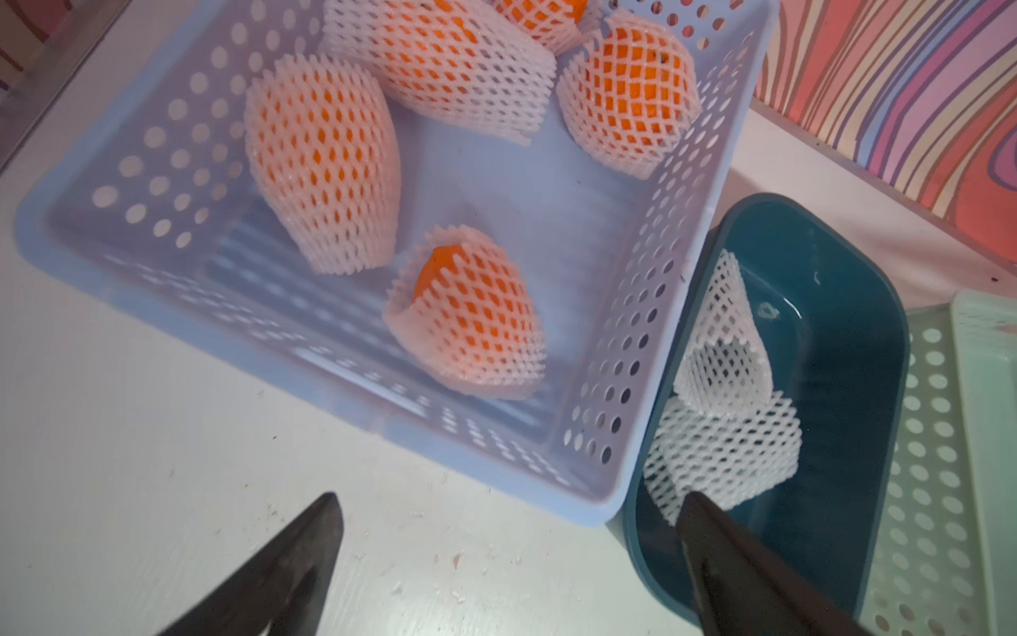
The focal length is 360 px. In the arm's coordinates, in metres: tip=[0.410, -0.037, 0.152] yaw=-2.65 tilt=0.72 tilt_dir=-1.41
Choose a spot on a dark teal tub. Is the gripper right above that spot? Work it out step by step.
Dark teal tub: at (858, 353)
Where the gripper would land: (474, 470)
Gap right in the image ~ 0.292 m
Gap up in the image ~ 0.054 m
Image right, in the arm's axes = (cos(yaw), sin(yaw)) = (cos(-2.65), sin(-2.65)) = (-0.882, -0.472)
Image up, in the arm's axes = (-sin(yaw), cos(yaw)) = (0.472, -0.882)
Move = gap right * image right + gap up * image up = 0.292 * (-0.882, -0.472) + 0.054 * (0.472, -0.882) = (-0.232, -0.185) m
Target = tip + move = (0.410, -0.037) + (-0.232, -0.185) = (0.178, -0.222) m
Distance to move = sqrt((-0.232)**2 + (-0.185)**2) = 0.297 m
Lined up (within 0.02 m)? 0.297 >= 0.02, so no
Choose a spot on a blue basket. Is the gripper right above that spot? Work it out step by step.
Blue basket: at (649, 341)
Where the gripper would land: (474, 470)
Gap right in the image ~ 0.092 m
Gap up in the image ~ 0.054 m
Image right, in the arm's axes = (cos(yaw), sin(yaw)) = (cos(-2.65), sin(-2.65)) = (-0.882, -0.472)
Image up, in the arm's axes = (-sin(yaw), cos(yaw)) = (0.472, -0.882)
Move = gap right * image right + gap up * image up = 0.092 * (-0.882, -0.472) + 0.054 * (0.472, -0.882) = (-0.056, -0.091) m
Target = tip + move = (0.410, -0.037) + (-0.056, -0.091) = (0.354, -0.128) m
Distance to move = sqrt((-0.056)**2 + (-0.091)**2) = 0.107 m
Lined up (within 0.02 m)? 0.107 >= 0.02, so no
